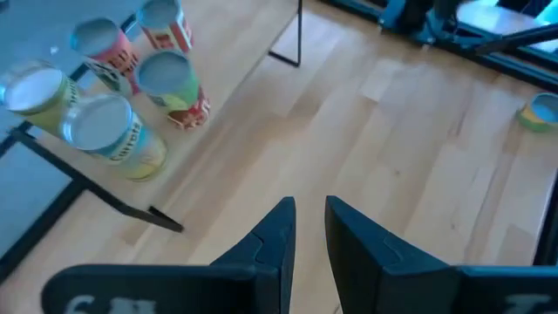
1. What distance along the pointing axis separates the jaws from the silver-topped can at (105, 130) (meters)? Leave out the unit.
0.176
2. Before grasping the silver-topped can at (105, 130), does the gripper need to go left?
Yes
